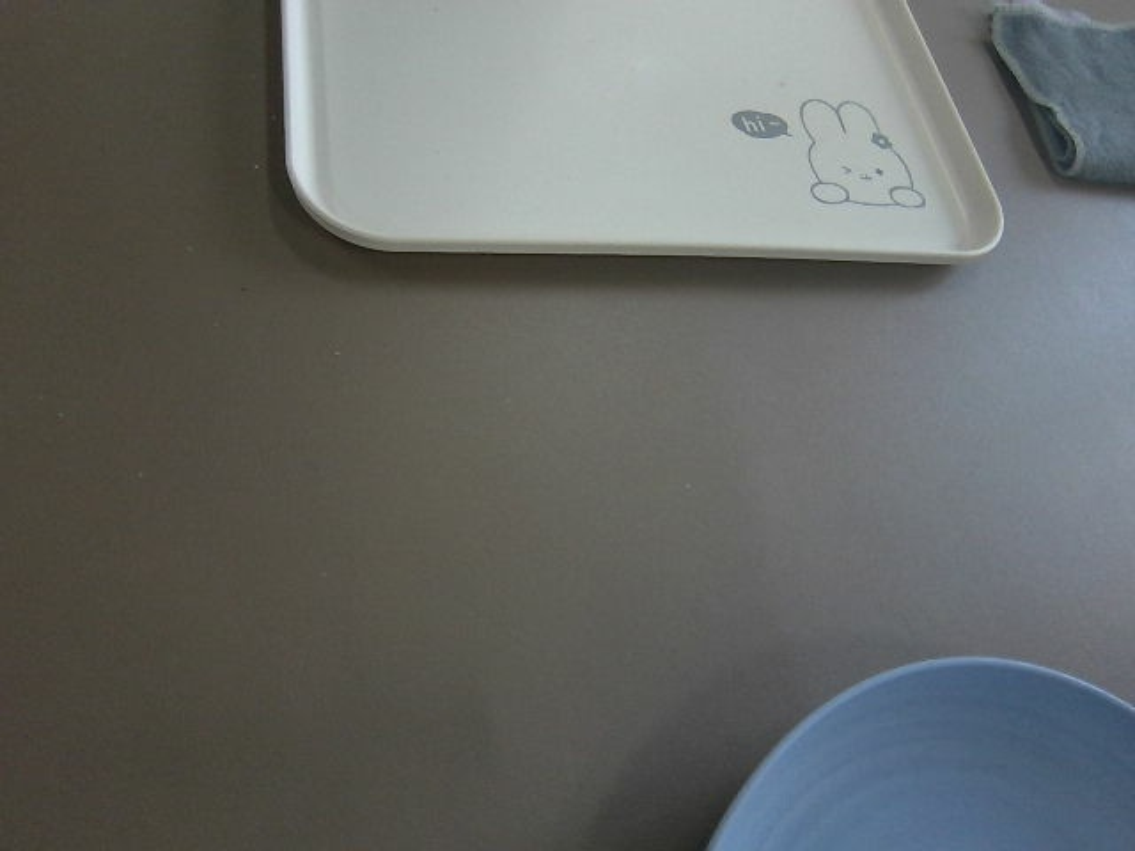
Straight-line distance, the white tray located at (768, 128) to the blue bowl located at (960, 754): 27.0 centimeters.
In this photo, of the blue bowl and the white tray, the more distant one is the white tray.
